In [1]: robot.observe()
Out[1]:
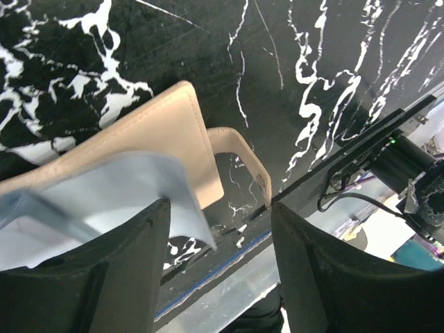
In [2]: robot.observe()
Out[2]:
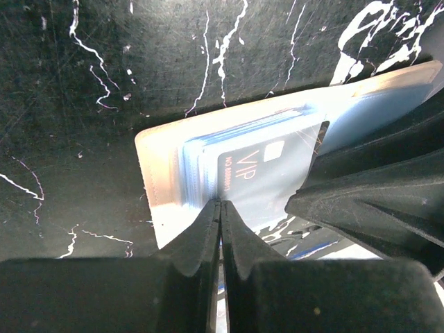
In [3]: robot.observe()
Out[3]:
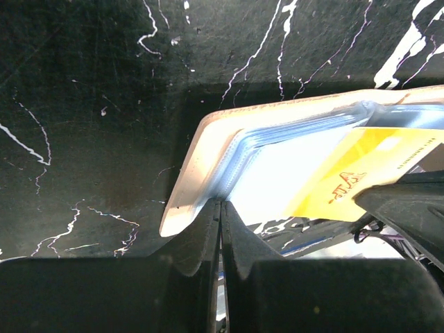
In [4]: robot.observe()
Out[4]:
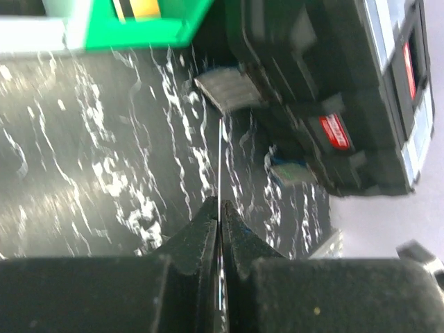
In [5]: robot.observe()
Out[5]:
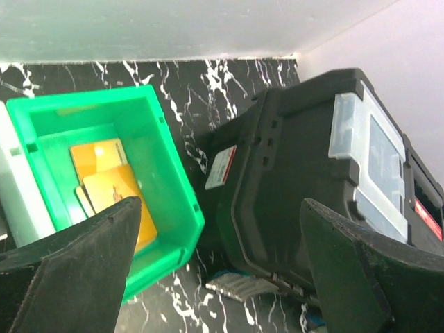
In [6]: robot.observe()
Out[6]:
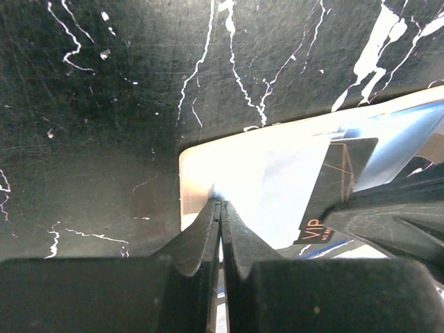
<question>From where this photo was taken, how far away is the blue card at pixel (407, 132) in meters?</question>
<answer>Around 0.161 m</answer>
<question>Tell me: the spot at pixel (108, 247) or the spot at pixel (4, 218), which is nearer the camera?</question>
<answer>The spot at pixel (4, 218)</answer>
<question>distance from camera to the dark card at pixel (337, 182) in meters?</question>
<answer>Around 0.161 m</answer>
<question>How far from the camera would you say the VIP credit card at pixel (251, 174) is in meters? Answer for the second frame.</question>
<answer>Around 0.141 m</answer>
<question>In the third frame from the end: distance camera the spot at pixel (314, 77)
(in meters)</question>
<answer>Around 0.322 m</answer>
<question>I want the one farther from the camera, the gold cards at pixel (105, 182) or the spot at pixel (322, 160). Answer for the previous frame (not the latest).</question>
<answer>The gold cards at pixel (105, 182)</answer>
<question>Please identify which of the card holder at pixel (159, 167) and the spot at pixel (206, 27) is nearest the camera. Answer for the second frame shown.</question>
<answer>The spot at pixel (206, 27)</answer>
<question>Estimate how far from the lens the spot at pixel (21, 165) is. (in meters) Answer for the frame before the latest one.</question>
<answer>Around 0.198 m</answer>
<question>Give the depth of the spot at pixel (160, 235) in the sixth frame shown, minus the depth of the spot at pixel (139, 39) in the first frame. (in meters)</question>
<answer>0.057 m</answer>
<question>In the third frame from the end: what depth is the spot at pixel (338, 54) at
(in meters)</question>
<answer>Around 0.286 m</answer>
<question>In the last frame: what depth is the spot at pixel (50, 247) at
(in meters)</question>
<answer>Around 0.127 m</answer>
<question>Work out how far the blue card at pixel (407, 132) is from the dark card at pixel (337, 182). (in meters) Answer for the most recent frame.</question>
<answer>Around 0.047 m</answer>
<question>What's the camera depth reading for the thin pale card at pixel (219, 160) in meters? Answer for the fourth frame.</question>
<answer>Around 0.451 m</answer>
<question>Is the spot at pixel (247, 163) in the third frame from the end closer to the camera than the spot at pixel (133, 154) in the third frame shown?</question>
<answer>No</answer>
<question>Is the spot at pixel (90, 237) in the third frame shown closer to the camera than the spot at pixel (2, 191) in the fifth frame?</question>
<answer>Yes</answer>
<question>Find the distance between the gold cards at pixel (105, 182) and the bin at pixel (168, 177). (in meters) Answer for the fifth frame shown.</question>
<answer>Around 0.069 m</answer>
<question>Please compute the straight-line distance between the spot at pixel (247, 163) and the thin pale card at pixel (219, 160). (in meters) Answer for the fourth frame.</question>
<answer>Around 0.066 m</answer>
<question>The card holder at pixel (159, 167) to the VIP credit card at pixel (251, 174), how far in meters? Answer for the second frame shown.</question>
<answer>Around 0.043 m</answer>
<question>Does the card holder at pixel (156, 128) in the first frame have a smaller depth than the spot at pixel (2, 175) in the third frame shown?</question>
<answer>No</answer>
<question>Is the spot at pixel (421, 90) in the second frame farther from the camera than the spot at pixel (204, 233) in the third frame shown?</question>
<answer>Yes</answer>
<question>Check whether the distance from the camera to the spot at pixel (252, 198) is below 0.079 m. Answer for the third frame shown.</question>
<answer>No</answer>
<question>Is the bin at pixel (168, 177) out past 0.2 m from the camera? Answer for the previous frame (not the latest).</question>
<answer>Yes</answer>
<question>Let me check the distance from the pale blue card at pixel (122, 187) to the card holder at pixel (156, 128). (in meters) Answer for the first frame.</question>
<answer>Around 0.033 m</answer>
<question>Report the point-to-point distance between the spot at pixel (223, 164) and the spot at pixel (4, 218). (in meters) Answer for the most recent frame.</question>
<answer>Around 0.081 m</answer>
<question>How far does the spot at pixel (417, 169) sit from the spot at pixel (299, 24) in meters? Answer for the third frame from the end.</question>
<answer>Around 0.352 m</answer>
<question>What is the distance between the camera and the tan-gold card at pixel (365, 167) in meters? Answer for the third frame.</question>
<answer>Around 0.151 m</answer>
